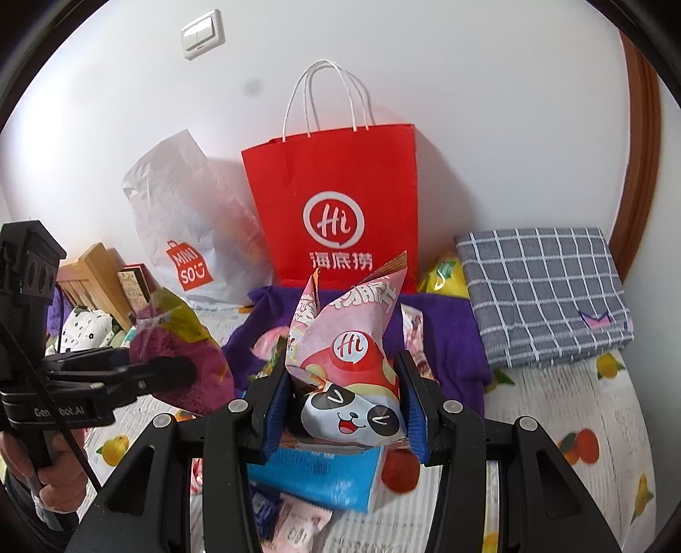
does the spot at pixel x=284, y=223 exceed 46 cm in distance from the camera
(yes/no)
No

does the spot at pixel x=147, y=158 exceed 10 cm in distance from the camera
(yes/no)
Yes

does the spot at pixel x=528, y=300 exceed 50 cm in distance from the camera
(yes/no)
No

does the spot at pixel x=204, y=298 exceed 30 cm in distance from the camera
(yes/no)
Yes

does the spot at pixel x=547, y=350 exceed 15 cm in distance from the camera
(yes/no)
Yes

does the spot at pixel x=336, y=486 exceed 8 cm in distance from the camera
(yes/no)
Yes

